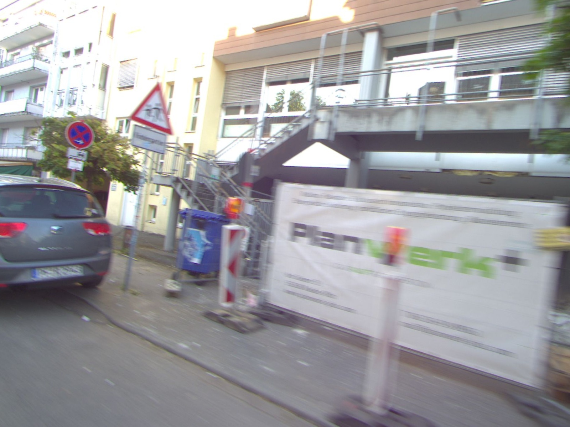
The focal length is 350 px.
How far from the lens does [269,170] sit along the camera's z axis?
456 inches

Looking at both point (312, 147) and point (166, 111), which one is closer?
point (166, 111)

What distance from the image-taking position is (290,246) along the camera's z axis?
5011 mm

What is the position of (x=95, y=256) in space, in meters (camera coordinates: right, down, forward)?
(-2.53, 0.56, 4.88)

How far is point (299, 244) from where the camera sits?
492cm

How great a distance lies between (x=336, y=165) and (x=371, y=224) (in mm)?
8372

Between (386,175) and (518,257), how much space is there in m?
9.84

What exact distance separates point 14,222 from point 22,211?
152 mm

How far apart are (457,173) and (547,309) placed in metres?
7.64

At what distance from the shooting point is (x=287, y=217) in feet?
16.6

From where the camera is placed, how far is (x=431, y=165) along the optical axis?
34.5 feet

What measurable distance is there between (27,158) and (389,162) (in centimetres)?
2500

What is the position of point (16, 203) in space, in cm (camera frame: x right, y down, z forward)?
(-313, -11, 434)

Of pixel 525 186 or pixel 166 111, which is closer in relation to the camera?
pixel 166 111

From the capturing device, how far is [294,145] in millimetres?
10591

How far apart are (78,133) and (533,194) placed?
13.9 metres

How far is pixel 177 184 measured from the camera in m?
10.6

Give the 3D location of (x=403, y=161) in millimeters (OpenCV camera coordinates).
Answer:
(3798, -1597, 11005)

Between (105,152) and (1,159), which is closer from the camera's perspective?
(105,152)

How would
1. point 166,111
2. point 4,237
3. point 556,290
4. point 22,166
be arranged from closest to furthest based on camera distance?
point 556,290
point 4,237
point 166,111
point 22,166

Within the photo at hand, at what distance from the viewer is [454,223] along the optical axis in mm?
3688

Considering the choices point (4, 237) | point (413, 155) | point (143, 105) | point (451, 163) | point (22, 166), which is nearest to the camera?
point (4, 237)

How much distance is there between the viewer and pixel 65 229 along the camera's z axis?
15.1 ft
